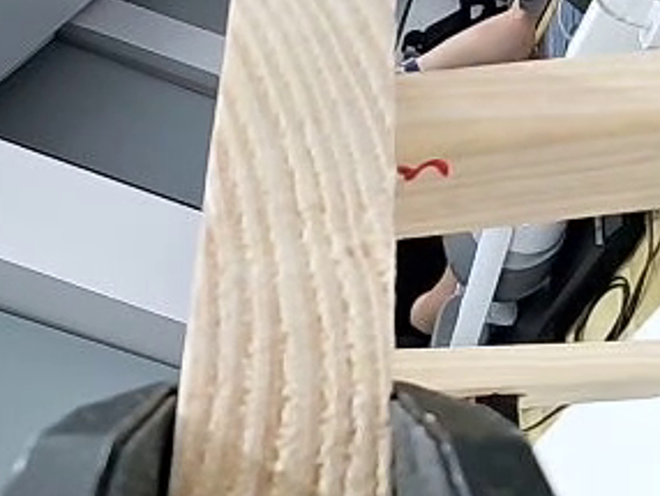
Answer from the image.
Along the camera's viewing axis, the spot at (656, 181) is 15.4 cm out.
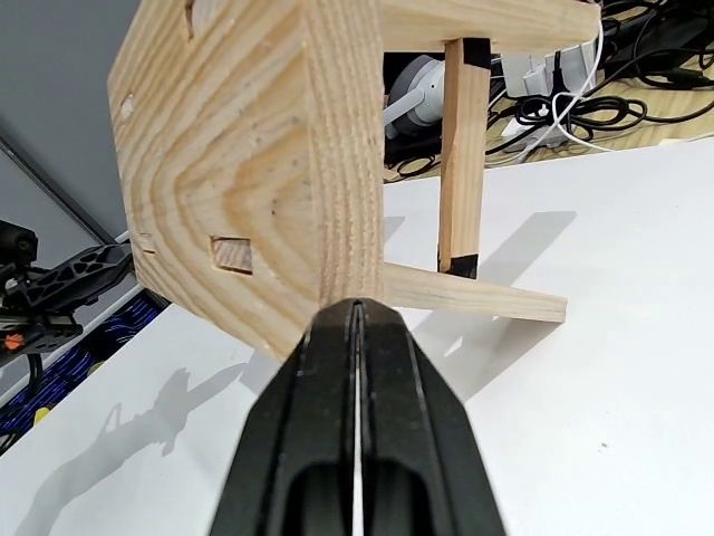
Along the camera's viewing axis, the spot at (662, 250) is 26.1 cm out.
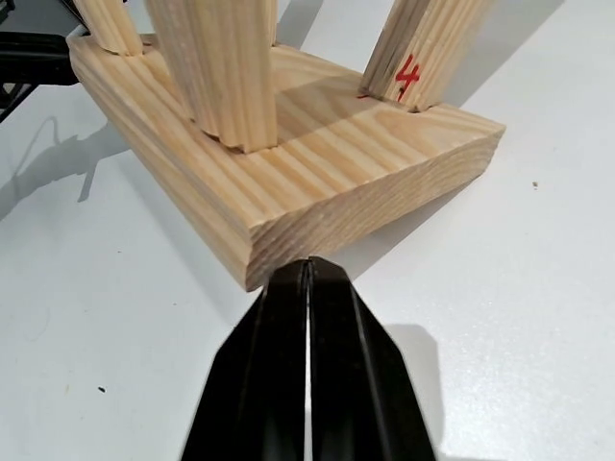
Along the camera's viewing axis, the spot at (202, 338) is 17.2 cm out.
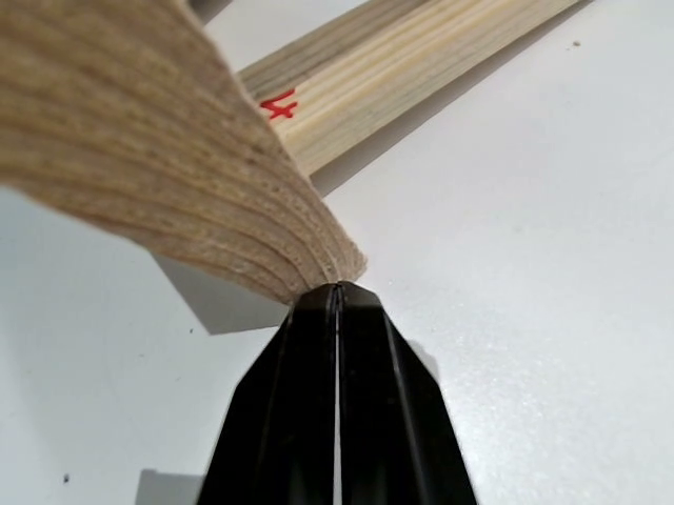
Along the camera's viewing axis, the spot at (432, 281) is 10.3 cm out.
